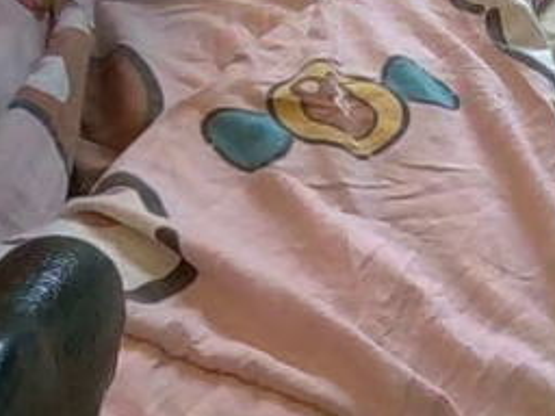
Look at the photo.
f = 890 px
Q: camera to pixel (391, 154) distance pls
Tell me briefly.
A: Close to 0.454 metres.
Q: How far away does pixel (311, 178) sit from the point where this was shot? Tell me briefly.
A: Roughly 0.430 metres from the viewpoint.
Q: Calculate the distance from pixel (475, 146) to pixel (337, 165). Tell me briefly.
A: Best guess: 0.082 metres.
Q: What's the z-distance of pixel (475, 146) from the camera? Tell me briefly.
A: The depth is 0.464 metres.
